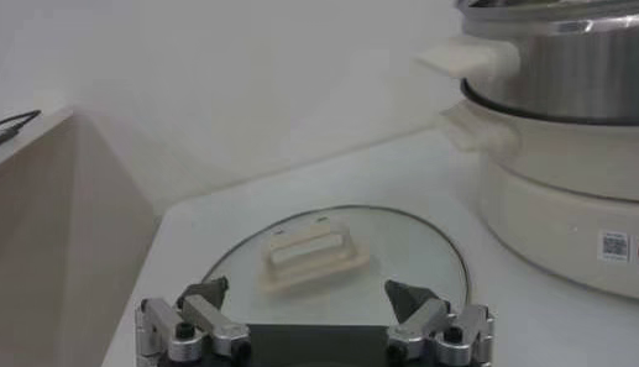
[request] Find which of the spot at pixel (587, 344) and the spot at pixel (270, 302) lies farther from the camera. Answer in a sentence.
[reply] Out of the spot at pixel (587, 344) and the spot at pixel (270, 302), the one further from the camera is the spot at pixel (270, 302).
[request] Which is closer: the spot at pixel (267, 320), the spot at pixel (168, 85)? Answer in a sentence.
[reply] The nearer to the camera, of the spot at pixel (267, 320) and the spot at pixel (168, 85), is the spot at pixel (267, 320).
